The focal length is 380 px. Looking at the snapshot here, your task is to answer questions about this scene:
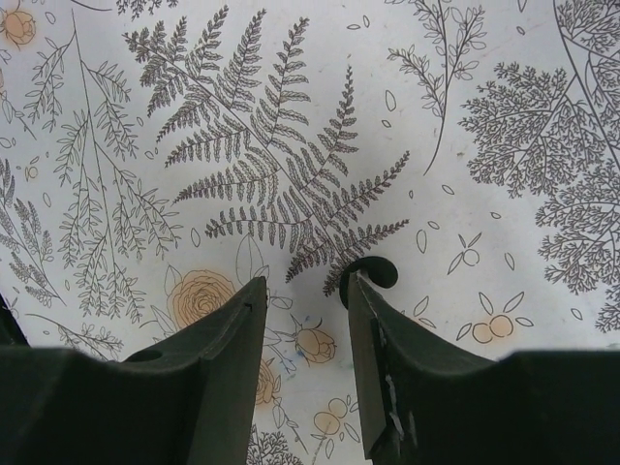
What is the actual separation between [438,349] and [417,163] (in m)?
0.10

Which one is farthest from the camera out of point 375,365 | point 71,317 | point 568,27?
point 71,317

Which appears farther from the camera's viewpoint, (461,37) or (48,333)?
(48,333)

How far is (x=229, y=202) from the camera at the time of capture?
179 millimetres

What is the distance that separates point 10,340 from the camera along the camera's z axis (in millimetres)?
226

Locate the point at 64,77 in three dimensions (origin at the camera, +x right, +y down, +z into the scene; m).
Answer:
(-0.125, -0.081, 0.191)

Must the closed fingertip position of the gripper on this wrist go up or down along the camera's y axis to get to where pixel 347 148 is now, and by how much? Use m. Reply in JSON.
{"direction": "up", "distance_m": 0.057}

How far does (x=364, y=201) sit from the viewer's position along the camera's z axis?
164 millimetres

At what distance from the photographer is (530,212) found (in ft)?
0.49

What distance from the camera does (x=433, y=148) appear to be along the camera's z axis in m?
0.15

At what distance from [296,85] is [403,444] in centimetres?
14.3

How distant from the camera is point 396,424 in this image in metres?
0.07

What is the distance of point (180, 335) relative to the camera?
0.293 feet

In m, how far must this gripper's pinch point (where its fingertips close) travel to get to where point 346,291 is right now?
0.03

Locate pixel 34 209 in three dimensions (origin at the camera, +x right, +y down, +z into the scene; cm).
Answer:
(-15.1, -1.5, 20.6)

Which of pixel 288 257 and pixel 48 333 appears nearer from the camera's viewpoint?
pixel 288 257

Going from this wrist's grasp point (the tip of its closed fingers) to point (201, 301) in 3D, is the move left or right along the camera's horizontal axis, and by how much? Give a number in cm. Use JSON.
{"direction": "left", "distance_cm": 5.2}

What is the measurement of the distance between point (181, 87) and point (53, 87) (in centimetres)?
7.4

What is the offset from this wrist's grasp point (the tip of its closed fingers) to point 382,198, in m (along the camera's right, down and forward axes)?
(0.032, -0.036, 0.013)

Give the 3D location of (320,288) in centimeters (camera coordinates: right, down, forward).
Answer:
(0.4, 2.3, 17.3)

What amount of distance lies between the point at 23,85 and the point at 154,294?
12.9 cm

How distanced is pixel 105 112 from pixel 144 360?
0.530 feet

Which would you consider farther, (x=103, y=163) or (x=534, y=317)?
(x=103, y=163)

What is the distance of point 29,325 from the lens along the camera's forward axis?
21.6 centimetres

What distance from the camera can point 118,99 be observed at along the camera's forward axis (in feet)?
0.61

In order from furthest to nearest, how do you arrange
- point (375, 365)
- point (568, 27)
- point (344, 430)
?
point (344, 430) → point (568, 27) → point (375, 365)

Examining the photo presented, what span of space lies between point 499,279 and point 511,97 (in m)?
0.07
